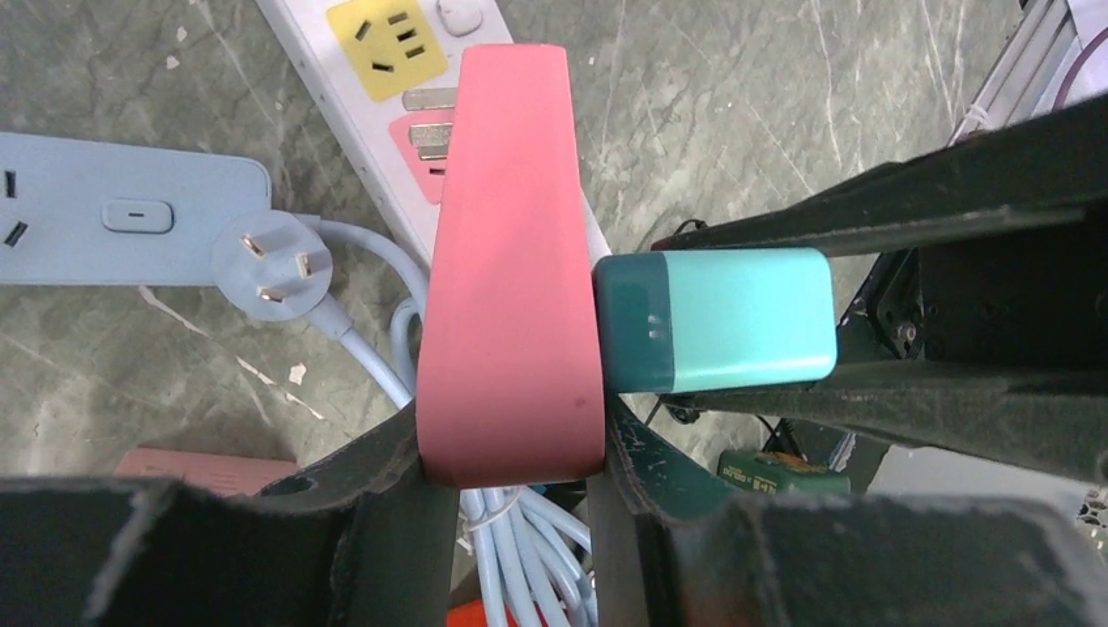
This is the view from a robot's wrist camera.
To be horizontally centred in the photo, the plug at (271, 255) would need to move right.
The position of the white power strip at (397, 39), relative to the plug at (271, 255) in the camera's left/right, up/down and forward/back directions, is 1.3 inches to the right, 3.2 inches up and 1.1 inches forward.
